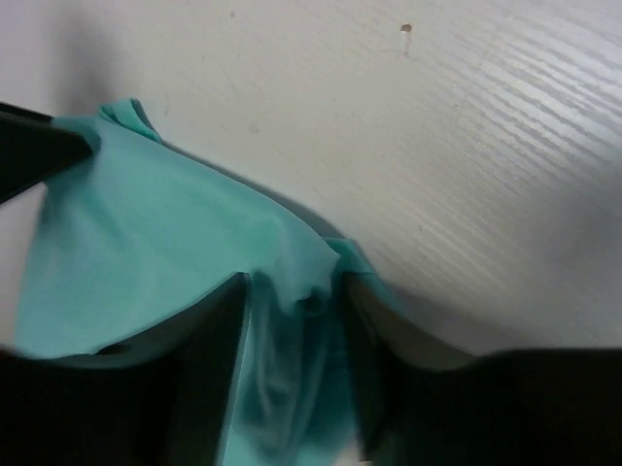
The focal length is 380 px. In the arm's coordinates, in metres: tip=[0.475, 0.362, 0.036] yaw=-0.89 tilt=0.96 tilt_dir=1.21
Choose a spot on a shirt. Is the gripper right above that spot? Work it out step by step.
Shirt: at (146, 223)
Spot straight below the gripper: (295, 281)
Offset right in the picture ≈ -0.099 m
Offset up in the picture ≈ 0.018 m
Picture right, in the arm's axes = (cos(yaw), sin(yaw)) = (cos(-0.89), sin(-0.89)) = (0.629, -0.777)
Picture up, in the arm's axes = (-sin(yaw), cos(yaw)) = (0.777, 0.629)
Move = offset right × picture right + offset up × picture up = -0.099 × (0.629, -0.777) + 0.018 × (0.777, 0.629) = (-0.048, 0.088) m
Target = tip + move = (0.475, 0.362) + (-0.048, 0.088) = (0.427, 0.450) m
Distance to move = √((-0.048)² + 0.088²) = 0.100 m
Lined up (within 0.02 m)? 0.100 ≥ 0.02, so no
